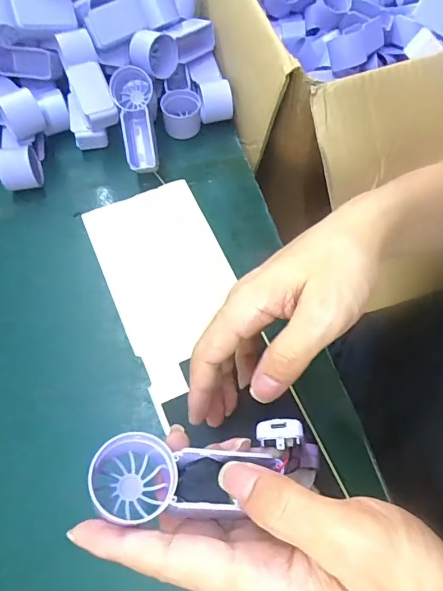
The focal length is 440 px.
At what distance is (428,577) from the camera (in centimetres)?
17.2

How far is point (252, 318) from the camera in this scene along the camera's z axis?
25.3 cm

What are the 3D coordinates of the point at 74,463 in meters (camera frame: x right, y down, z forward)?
(-0.112, 0.128, 0.336)

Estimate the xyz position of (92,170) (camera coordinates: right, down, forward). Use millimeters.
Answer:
(-133, -129, 454)

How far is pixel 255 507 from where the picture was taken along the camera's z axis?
190mm

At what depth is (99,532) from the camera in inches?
7.64

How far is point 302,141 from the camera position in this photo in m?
0.430

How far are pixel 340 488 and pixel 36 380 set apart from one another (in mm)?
252

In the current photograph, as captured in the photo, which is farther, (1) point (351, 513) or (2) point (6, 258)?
(2) point (6, 258)

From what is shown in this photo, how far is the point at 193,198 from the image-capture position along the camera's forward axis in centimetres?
43.6

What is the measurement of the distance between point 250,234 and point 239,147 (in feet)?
0.356

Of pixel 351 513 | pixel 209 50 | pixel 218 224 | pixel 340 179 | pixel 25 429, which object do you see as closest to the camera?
pixel 351 513

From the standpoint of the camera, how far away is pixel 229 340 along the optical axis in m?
0.258

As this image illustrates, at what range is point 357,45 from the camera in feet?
1.599

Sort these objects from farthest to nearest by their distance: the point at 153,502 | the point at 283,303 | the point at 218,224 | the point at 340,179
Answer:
the point at 218,224, the point at 340,179, the point at 283,303, the point at 153,502

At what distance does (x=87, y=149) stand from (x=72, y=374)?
9.28 inches

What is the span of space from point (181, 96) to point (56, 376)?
0.303 meters

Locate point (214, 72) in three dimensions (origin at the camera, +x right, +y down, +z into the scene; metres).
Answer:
(-0.007, -0.236, 0.465)

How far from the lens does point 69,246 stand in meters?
0.411

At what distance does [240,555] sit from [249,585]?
0.036 ft

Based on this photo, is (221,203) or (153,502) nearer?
(153,502)

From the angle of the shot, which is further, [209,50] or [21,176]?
[209,50]

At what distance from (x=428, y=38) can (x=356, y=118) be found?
22.8 centimetres
